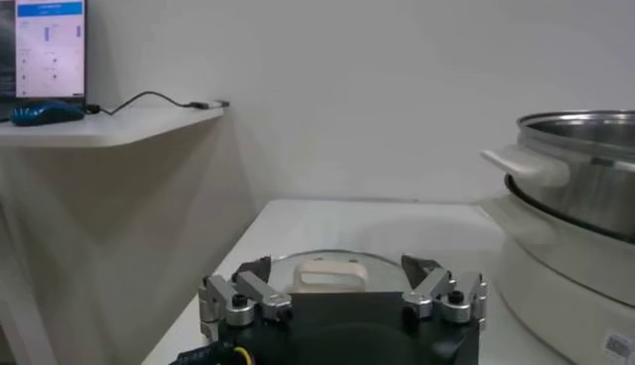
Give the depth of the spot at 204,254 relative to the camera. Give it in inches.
33.3 inches.

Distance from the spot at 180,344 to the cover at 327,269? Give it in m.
0.181 metres.

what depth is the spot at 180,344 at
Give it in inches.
13.9 inches.

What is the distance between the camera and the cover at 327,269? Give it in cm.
36.7 centimetres.

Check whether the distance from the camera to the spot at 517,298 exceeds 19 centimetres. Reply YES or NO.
YES.

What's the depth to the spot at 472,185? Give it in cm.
69.1 centimetres.

